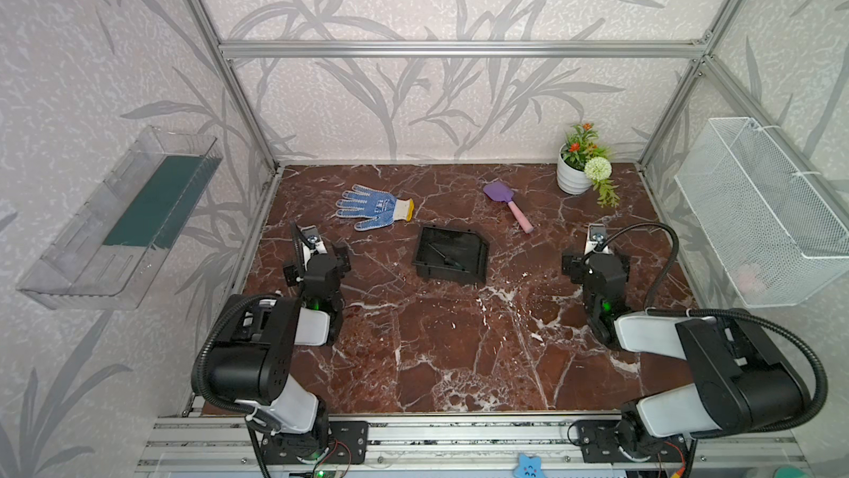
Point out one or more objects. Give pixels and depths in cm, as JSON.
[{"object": "blue white work glove", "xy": [377, 209], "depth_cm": 111.7}, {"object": "potted artificial flower plant", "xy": [585, 164], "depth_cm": 103.7}, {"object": "purple pink toy spatula", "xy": [496, 189], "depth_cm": 116.9}, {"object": "white wire mesh basket", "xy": [781, 242], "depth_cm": 63.6}]
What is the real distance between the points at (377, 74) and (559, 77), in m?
0.489
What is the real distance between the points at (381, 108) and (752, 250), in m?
0.952
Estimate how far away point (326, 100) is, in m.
1.104
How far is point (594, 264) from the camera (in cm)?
72.5
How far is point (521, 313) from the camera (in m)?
0.924
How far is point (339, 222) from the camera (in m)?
1.093
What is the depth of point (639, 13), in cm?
92.5
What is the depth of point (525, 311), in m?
0.927
